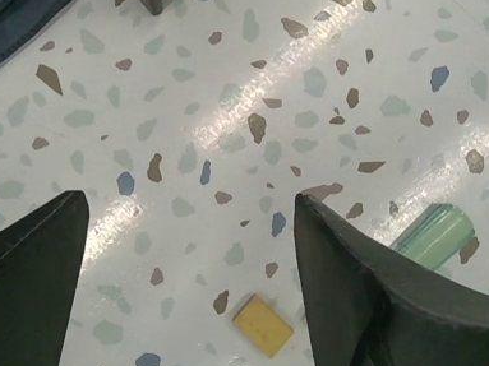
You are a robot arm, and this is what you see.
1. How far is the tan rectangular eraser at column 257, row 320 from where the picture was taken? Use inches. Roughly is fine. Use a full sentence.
From the viewpoint of this photo, the tan rectangular eraser at column 257, row 320 is 12 in away.
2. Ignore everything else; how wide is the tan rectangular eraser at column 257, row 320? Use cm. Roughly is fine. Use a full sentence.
The tan rectangular eraser at column 257, row 320 is approximately 2 cm in width.
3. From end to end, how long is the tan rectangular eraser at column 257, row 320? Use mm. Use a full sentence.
The longest visible dimension of the tan rectangular eraser at column 257, row 320 is 35 mm.
